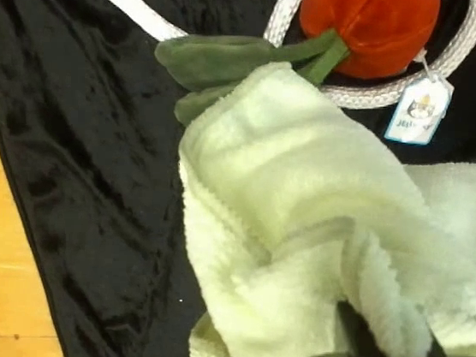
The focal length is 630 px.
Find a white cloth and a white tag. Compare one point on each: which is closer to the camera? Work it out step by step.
White cloth: at (383, 214), depth ≈ 17.6 cm
White tag: at (428, 94), depth ≈ 41.4 cm
Depths: 17.6 < 41.4
Answer: white cloth
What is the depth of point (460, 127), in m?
0.430
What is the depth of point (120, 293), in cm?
51.4
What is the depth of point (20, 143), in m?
0.464
